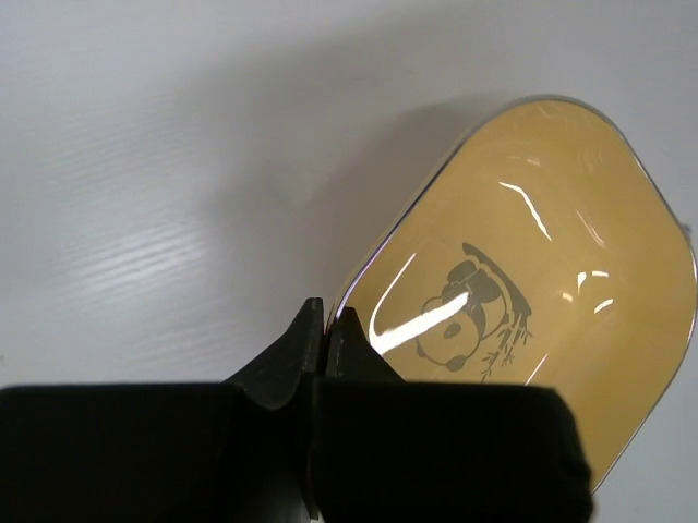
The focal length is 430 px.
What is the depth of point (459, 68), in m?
0.223
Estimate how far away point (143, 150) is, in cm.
19.9
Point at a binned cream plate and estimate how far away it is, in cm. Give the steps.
Location: (537, 266)
Endpoints: (423, 190), (676, 369)
Span in the image = √((676 − 423)² + (369 − 190)²) = 310 px
Real span ≈ 13.3 cm
Distance = focal length × real span ÷ span in the image = 430 × 13.3 ÷ 310 = 18.4 cm
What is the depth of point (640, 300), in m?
0.190
